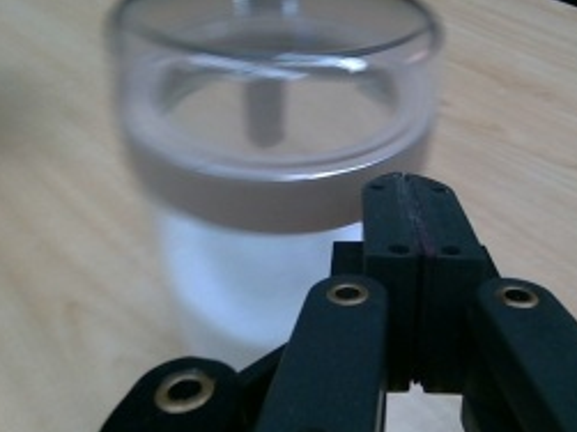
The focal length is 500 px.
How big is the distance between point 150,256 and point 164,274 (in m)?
0.01

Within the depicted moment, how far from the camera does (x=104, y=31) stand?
35.1cm

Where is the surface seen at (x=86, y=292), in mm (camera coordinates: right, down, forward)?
(-72, 28, 195)

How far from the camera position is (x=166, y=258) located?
8.13 inches

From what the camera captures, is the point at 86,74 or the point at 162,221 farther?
the point at 86,74

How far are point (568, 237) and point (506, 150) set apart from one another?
0.07 meters

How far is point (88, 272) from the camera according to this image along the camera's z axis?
0.20 metres

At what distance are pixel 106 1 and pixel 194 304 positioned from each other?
0.29m

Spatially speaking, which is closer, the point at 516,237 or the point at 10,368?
the point at 10,368

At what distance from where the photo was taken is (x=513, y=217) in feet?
0.72

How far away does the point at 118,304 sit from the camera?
0.627 ft

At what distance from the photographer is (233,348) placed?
17.7 cm

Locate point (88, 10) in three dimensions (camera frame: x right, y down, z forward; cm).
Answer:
(-14.1, -14.7, 37.5)

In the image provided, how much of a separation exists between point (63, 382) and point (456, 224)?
140 mm

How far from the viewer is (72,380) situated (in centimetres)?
17.1

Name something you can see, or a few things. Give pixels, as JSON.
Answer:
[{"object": "jug", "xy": [272, 143]}]

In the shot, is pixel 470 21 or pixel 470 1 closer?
pixel 470 21

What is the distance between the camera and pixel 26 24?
35.6cm
